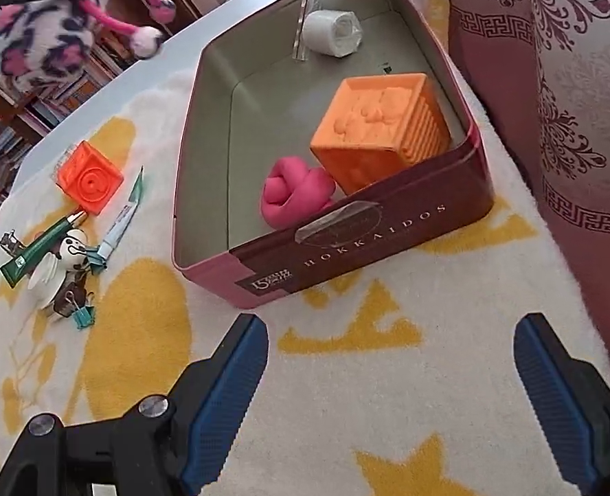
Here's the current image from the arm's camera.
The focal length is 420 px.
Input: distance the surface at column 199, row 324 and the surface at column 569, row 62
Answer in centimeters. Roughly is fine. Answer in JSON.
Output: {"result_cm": 31}
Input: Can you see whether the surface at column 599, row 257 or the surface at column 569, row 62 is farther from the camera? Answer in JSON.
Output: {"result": "surface at column 599, row 257"}
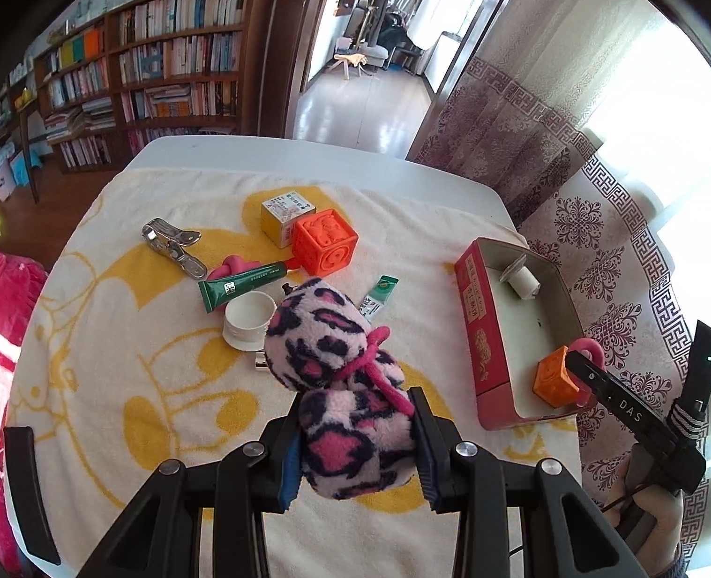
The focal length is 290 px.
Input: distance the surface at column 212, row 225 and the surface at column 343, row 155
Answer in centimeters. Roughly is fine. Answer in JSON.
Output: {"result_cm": 29}
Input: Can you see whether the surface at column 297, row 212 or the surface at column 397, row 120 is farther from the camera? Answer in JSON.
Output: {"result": "surface at column 397, row 120"}
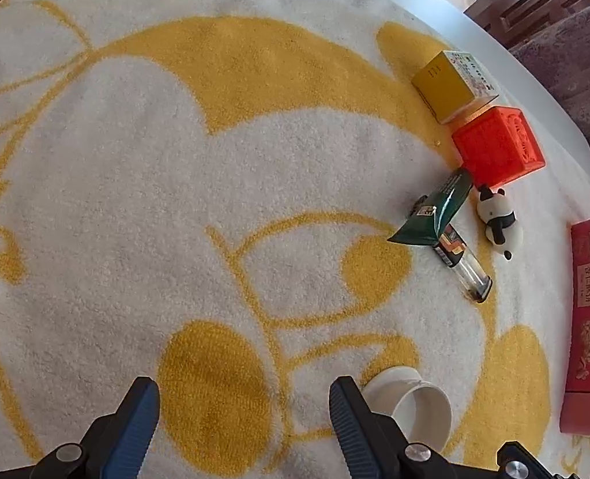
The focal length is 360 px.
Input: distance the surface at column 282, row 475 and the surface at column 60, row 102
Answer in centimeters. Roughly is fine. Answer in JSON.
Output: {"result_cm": 23}
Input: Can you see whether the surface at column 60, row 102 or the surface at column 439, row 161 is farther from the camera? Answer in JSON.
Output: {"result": "surface at column 439, row 161"}
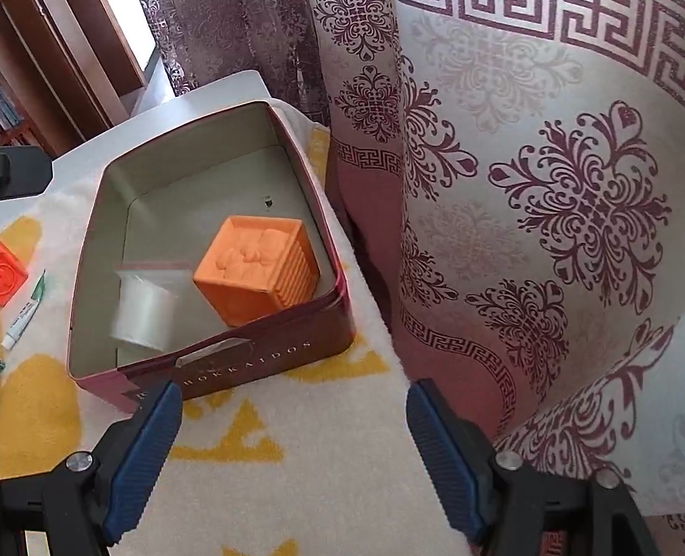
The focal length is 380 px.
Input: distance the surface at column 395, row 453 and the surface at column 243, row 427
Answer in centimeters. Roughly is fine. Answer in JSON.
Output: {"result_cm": 9}
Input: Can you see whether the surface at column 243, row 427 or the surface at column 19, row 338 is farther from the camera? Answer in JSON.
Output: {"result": "surface at column 19, row 338"}
